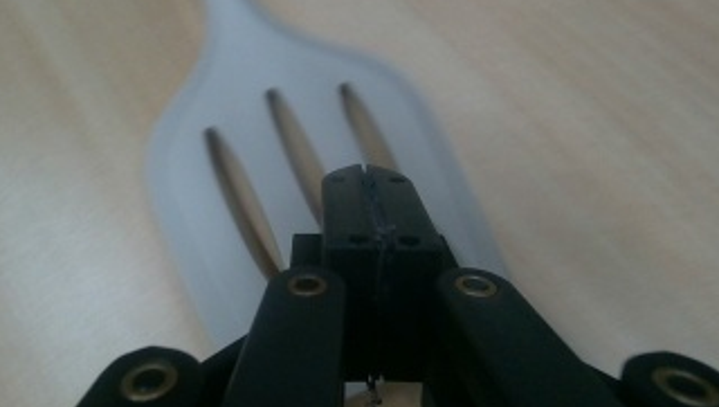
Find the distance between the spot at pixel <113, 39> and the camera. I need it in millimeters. About 148 mm
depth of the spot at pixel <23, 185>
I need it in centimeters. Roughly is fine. About 13 cm
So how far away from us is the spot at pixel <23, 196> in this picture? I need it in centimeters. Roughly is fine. About 13 cm
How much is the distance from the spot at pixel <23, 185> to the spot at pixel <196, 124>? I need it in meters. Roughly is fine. About 0.05 m
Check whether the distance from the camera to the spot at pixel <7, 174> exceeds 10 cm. Yes
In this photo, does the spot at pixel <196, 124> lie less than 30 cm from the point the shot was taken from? Yes
